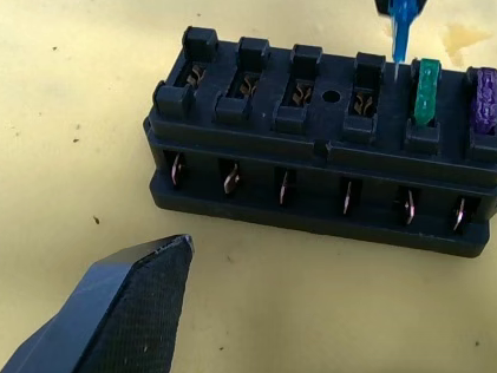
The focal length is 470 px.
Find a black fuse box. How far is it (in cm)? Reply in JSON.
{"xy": [329, 155], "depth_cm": 11.7}
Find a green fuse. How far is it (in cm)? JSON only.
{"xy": [426, 91], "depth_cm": 11.7}
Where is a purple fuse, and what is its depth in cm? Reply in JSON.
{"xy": [486, 98], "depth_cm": 11.8}
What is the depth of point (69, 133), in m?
0.15
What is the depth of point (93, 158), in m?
0.15
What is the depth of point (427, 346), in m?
0.11
